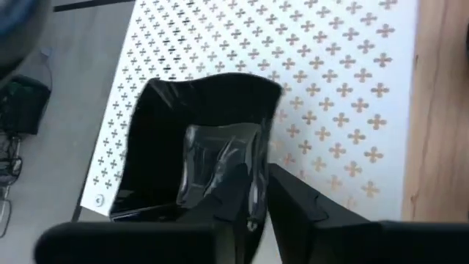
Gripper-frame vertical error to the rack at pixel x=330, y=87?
up by 3.6cm
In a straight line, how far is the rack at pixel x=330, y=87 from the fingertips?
6.2cm
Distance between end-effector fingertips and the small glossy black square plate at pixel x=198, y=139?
4.4cm
